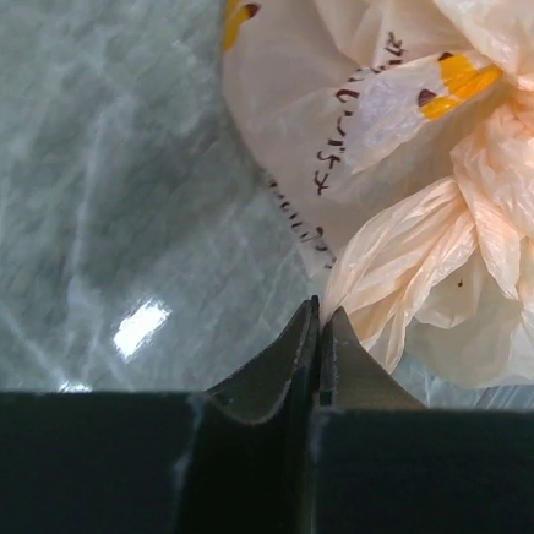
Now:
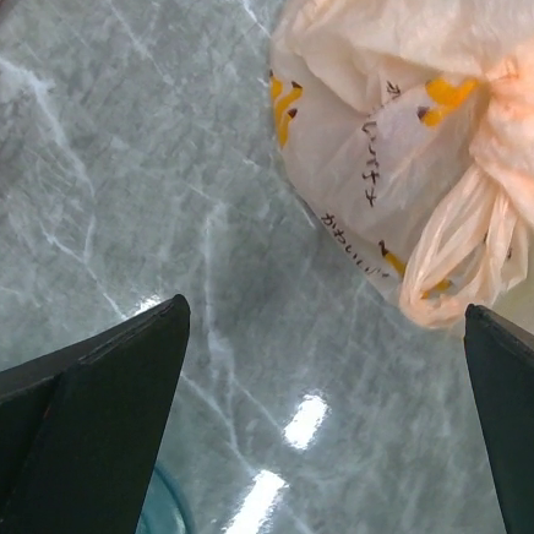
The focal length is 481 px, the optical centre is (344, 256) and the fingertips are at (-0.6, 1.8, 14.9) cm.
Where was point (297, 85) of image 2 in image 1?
out of view
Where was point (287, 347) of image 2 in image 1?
[180, 314]
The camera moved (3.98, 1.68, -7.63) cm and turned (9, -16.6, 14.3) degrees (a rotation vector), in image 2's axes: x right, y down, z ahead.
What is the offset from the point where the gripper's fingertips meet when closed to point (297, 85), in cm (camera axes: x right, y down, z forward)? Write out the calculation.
Match in image 1: out of view, so can't triangulate
Depth ≈ 29.6 cm
Right of the camera = (x - centre x) × depth / focal length = (297 - 344) × 29.6 / 481 = -2.9 cm
Down from the camera = (y - centre y) × depth / focal length = (85 - 256) × 29.6 / 481 = -10.5 cm
From the fingertips = (right, down, depth) - fingertips = (-2.9, -10.5, 29.6) - (-0.6, 1.8, 14.9) = (-2.3, -12.3, 14.7) cm
Would the fingertips close on that exact spot? no
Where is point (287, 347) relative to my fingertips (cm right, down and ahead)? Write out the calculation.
Match in image 1: (180, 314)
Lens distortion: small
Without the rotation = (180, 314) rotated by (-9, 16.6, -14.3) degrees = (349, 409)
Parallax in x = 349 - 287 = 62 px
Pixels from centre = 349 - 344 = 5 px
Depth = (focal length × move right - pixels from centre × move ahead) / parallax = (481 × 3.98 - 5 × (-7.63)) / 62 = (1914.38 - (-38.15)) / 62 = 1952.53 / 62 = 31.5 cm
Right of the camera = (x - centre x) × depth / focal length = (287 - 344) × 31.5 / 481 = -3.7 cm
Down from the camera = (y - centre y) × depth / focal length = (347 - 256) × 31.5 / 481 = 6.0 cm
From the fingertips = (right, down, depth) - fingertips = (-3.7, 6.0, 31.5) - (-0.6, 1.8, 14.9) = (-3.1, 4.2, 16.6) cm
Would the fingertips close on that exact spot? no
